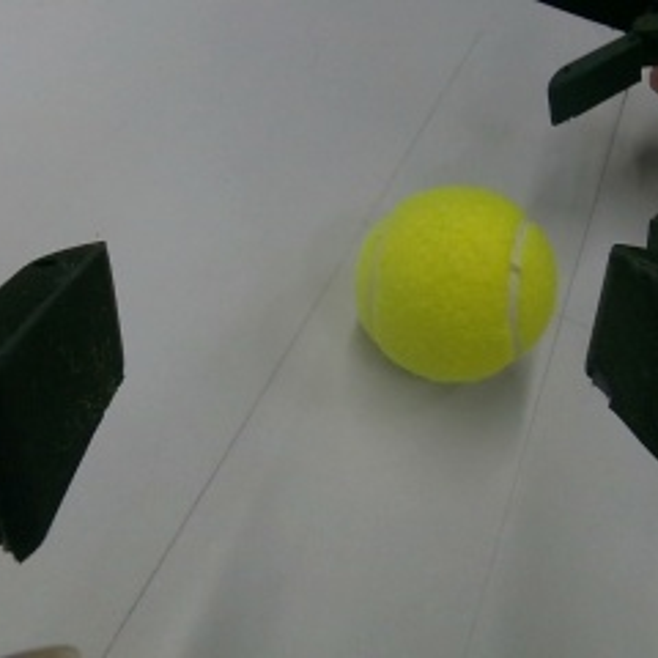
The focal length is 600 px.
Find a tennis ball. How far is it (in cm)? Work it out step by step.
Location: (456, 261)
Edge pixels: (357, 283), (555, 283)
Size in the image = 555 - 357 = 198 px
Actual size ~ 6.2 cm
Depth = focal length * actual size / size in the image = 600 * 6.2 / 198 = 18.8 cm
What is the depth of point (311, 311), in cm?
23.3
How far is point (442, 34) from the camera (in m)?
0.360
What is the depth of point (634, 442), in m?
0.222
